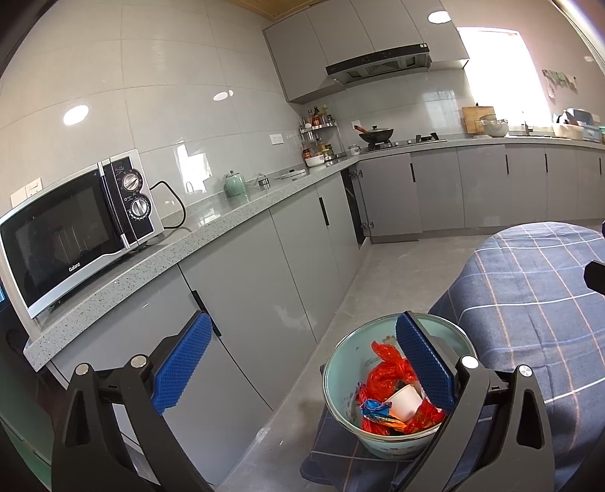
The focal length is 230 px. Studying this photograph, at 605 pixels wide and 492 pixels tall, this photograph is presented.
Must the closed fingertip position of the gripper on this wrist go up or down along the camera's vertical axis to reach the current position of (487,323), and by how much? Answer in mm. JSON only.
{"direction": "down", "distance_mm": 71}

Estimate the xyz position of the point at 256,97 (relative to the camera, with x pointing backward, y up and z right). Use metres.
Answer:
(-1.589, 1.235, -0.375)

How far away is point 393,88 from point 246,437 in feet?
8.873

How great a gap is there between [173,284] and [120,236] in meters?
0.188

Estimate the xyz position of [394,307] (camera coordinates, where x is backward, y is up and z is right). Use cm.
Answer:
(-121.4, -32.9, 51.6)

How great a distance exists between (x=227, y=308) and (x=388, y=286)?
3.598 ft

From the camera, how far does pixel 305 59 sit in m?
1.664

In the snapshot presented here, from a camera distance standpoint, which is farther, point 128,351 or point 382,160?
point 382,160

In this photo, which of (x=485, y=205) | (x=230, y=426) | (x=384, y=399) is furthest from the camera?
(x=485, y=205)

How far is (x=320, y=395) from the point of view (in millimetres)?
825

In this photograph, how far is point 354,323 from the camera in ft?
3.922

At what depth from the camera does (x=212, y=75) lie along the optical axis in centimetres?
119.3

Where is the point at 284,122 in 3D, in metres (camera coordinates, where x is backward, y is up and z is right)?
(-1.910, 1.152, -0.168)

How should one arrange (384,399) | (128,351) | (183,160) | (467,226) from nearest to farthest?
(384,399) < (128,351) < (183,160) < (467,226)

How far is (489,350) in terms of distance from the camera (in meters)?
0.203

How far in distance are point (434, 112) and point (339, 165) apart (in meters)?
1.326

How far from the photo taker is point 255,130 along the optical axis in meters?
1.581

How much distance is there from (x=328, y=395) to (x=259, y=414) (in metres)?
0.599

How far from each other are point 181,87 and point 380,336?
1.539 meters

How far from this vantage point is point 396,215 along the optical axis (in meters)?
1.797

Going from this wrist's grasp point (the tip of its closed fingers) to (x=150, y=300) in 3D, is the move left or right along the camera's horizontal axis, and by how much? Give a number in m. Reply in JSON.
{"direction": "left", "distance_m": 0.329}

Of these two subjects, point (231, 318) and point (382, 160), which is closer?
point (231, 318)

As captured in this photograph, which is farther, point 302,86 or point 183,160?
point 302,86

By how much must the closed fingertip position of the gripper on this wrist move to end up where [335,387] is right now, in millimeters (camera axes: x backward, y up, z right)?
(-173, -173, 49)

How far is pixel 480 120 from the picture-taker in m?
1.250

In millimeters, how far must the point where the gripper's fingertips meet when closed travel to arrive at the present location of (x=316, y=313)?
957

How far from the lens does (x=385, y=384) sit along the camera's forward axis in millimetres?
324
